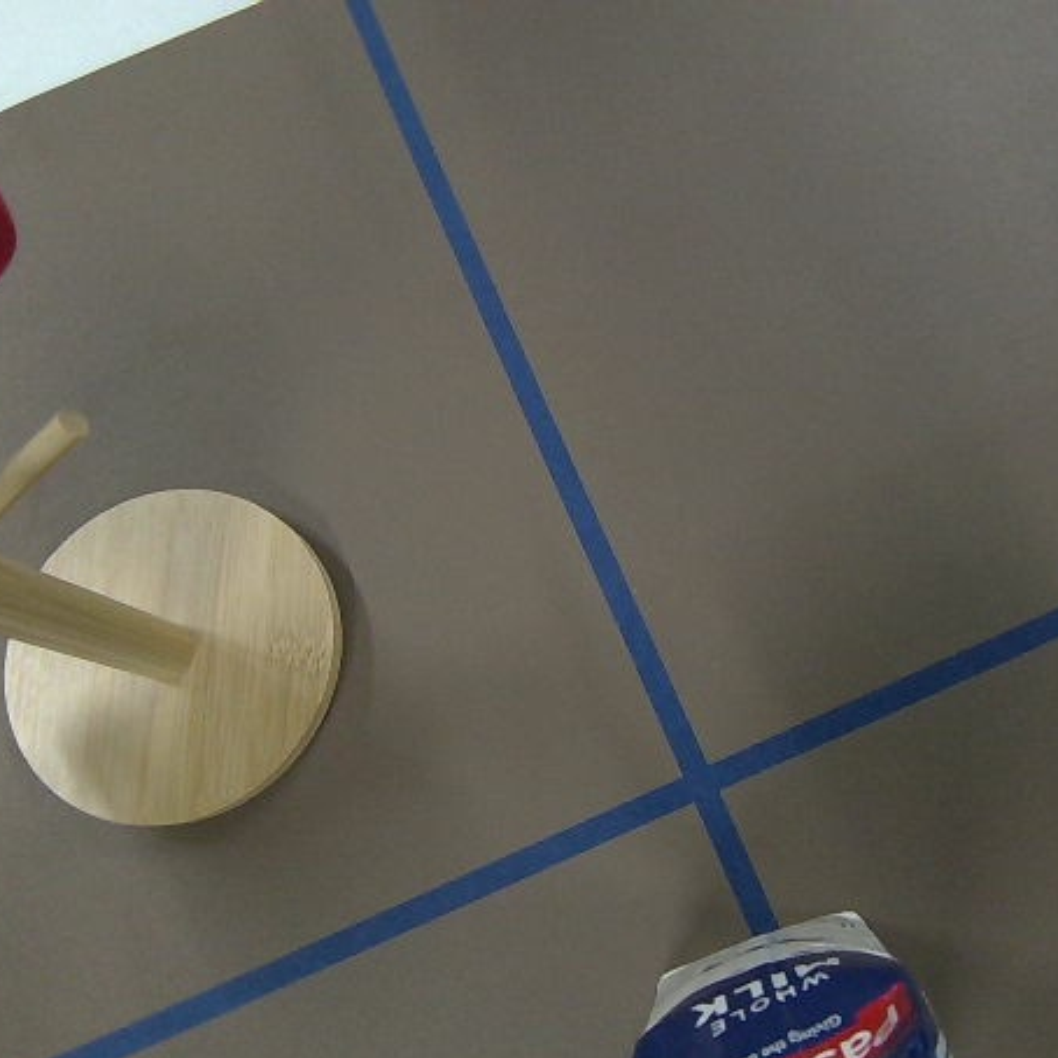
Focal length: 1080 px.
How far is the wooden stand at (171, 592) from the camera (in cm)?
39.8
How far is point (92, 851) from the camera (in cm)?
40.3
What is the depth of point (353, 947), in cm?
38.8
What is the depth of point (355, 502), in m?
0.430
